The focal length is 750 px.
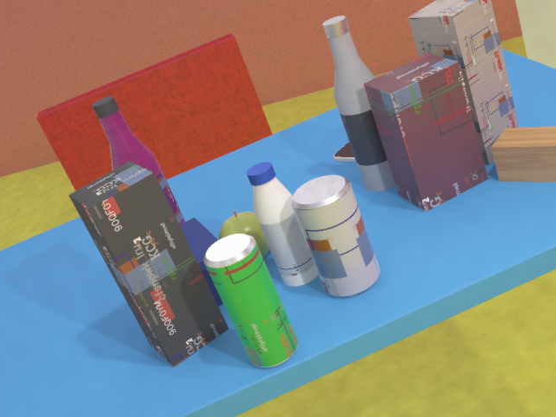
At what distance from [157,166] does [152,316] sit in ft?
0.926

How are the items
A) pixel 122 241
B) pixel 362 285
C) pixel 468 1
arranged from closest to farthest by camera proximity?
pixel 122 241, pixel 362 285, pixel 468 1

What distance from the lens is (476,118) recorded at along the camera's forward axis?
0.931 metres

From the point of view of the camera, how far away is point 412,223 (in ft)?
2.959

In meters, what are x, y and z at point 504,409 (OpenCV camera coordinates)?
(0.551, 0.490, 1.809)

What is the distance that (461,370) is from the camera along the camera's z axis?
1976mm

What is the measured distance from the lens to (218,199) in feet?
3.823

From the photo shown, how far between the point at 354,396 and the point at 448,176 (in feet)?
4.121

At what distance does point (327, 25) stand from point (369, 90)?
0.322ft

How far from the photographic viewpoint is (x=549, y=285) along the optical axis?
84.48 inches

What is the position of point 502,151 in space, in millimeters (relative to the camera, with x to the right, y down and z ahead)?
(269, -68, 889)

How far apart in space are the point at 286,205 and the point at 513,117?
1.152ft

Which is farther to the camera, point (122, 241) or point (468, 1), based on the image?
point (468, 1)

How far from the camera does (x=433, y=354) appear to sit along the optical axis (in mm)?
2066

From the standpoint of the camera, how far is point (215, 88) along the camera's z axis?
2904mm

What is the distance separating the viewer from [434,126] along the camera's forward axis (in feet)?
2.881

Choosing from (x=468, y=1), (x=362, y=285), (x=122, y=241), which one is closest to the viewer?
(x=122, y=241)

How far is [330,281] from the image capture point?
808 mm

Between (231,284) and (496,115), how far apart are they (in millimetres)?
446

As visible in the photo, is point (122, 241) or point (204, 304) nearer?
point (122, 241)

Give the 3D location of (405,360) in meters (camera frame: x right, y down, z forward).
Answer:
(0.356, 0.427, 2.087)

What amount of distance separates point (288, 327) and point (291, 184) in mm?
397
